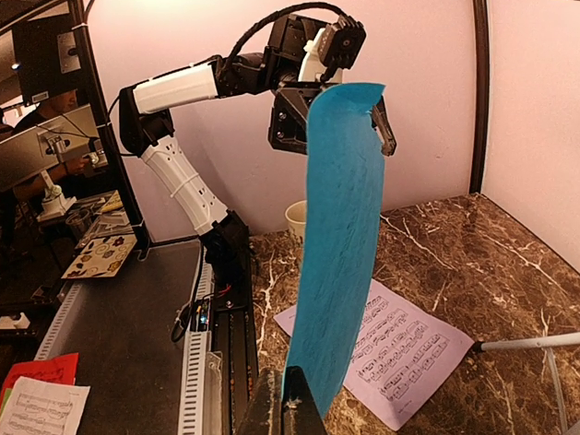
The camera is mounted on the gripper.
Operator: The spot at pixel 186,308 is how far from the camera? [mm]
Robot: The spot at pixel 186,308 sits 602mm from the camera.
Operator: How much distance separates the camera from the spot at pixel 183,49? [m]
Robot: The spot at pixel 183,49 lies at roughly 0.615m from the camera.
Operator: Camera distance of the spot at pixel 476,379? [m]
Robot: In camera coordinates, the spot at pixel 476,379 has a depth of 0.380m.
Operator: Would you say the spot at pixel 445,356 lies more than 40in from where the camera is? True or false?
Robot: False.
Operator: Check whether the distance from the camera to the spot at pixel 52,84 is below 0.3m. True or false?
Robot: False.
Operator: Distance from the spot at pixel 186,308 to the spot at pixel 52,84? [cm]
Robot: The spot at pixel 52,84 and the spot at pixel 186,308 are 69.7cm apart.
